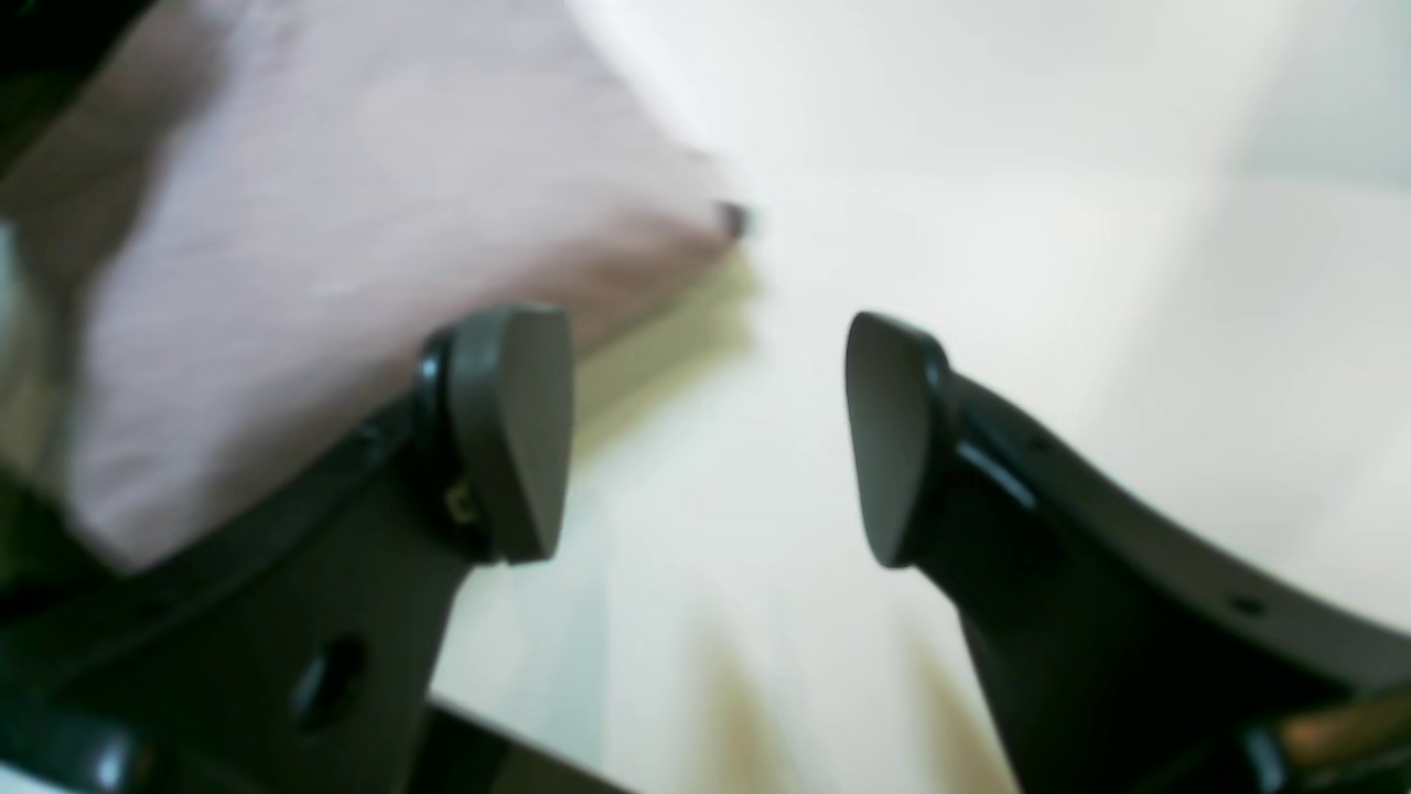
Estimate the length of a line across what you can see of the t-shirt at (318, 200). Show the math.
True size: about 20.3 cm
Edge pixels: (70, 327), (598, 57)
Size in the image = sqrt((598 - 70)^2 + (327 - 57)^2) = 593 px
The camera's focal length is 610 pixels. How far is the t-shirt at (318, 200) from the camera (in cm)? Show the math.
Depth = focal length * true size / size in the image = 610 * 20.3 / 593 = 20.9 cm
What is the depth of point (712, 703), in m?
0.20
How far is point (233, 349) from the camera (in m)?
0.20
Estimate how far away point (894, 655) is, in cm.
20.1
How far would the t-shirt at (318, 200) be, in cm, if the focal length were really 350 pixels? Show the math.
Depth = focal length * true size / size in the image = 350 * 20.3 / 593 = 12.0 cm
